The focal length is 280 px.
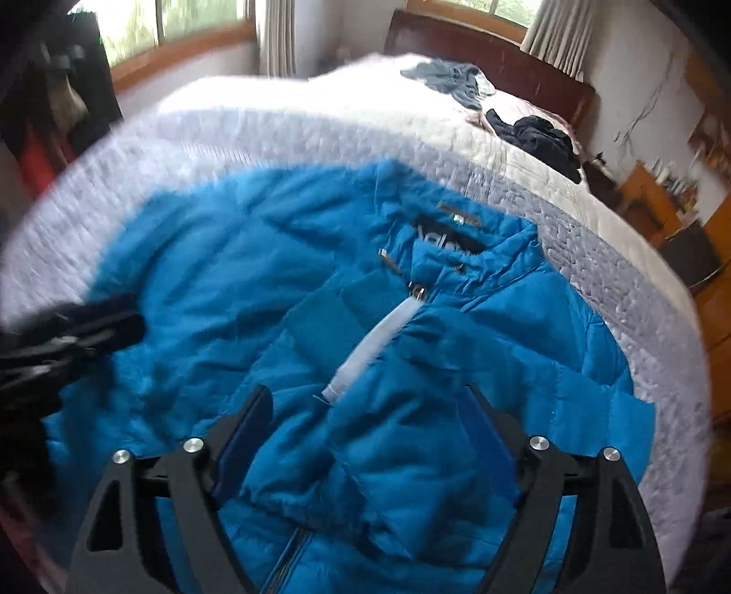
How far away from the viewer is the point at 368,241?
21.3 cm

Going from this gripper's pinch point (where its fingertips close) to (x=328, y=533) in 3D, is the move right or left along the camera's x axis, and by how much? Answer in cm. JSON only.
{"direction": "left", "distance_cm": 2.2}

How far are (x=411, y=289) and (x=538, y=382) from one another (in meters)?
0.115

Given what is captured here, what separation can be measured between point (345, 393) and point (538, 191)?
38.5 cm

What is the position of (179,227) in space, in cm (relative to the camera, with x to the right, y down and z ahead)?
(-15.0, -6.7, 18.3)

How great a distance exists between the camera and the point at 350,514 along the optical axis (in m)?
0.124

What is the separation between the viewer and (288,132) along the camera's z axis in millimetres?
313

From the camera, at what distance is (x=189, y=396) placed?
0.451ft

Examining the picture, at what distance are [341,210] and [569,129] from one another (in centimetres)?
238.1

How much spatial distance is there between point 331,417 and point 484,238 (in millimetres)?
201

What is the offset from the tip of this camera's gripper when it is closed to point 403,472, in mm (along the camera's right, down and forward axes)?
(19, 50, 3)

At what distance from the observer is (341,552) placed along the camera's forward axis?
0.112m

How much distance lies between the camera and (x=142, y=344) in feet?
0.470

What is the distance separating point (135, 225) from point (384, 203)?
218mm

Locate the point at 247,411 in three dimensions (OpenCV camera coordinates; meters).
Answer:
(-0.042, 0.036, 0.089)

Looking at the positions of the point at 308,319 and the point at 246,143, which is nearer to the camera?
the point at 308,319

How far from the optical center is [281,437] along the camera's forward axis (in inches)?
5.47

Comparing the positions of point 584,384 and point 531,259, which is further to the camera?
point 531,259

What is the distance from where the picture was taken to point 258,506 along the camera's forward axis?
0.384 ft

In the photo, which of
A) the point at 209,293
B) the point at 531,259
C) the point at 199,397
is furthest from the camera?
the point at 531,259

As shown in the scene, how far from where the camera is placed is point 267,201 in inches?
8.60

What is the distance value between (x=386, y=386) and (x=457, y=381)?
0.045 m

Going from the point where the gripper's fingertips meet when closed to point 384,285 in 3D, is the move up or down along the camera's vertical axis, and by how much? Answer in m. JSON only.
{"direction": "up", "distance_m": 0.055}

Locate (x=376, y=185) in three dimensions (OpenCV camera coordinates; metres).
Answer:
(0.009, -0.113, 0.237)

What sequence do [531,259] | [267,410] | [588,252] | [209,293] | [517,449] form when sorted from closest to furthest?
[517,449] < [267,410] < [209,293] < [531,259] < [588,252]

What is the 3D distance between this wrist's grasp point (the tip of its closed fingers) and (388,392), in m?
0.028

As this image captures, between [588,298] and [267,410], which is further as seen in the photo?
[588,298]
